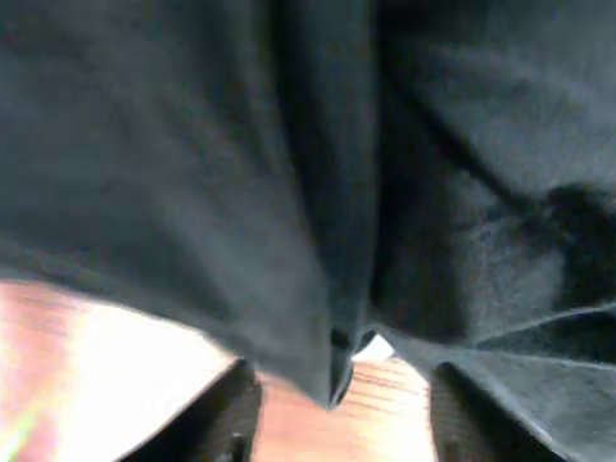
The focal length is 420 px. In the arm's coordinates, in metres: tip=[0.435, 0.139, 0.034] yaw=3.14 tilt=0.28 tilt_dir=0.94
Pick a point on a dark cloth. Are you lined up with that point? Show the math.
Dark cloth: at (570, 270)
Spot straight below the gripper: (363, 275)
Error right in the image ≈ 0.047 m
Error up in the image ≈ 0.024 m
Image right, in the arm's axes = (cos(yaw), sin(yaw)) = (cos(3.14), sin(3.14)) = (-1.000, 0.002)
Image up, in the arm's axes = (-sin(yaw), cos(yaw)) = (-0.002, -1.000)
Move = error right × image right + error up × image up = 0.047 × (-1.000, 0.002) + 0.024 × (-0.002, -1.000) = (-0.047, -0.024) m
New position = tip + move = (0.435, 0.139) + (-0.047, -0.024) = (0.388, 0.115) m
Distance to move = √((-0.047)² + (-0.024)²) = 0.053 m
Lined up (within 0.02 m)? 0.053 ≥ 0.02, so no
